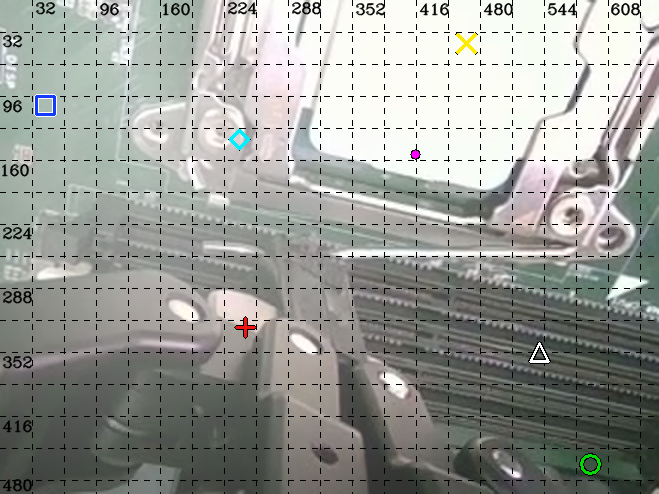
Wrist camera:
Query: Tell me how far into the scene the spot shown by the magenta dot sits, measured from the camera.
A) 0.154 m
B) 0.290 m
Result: A
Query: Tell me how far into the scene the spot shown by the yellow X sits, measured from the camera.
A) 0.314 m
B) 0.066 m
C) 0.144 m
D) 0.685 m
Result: C
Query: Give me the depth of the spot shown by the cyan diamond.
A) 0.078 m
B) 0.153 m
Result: B
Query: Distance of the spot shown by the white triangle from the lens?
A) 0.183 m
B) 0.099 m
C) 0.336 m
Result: A
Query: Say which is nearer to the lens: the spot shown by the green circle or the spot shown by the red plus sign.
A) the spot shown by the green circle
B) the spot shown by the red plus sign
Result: B
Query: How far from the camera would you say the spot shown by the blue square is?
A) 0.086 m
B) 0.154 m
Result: B
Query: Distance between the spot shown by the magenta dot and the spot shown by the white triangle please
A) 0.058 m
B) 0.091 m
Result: A
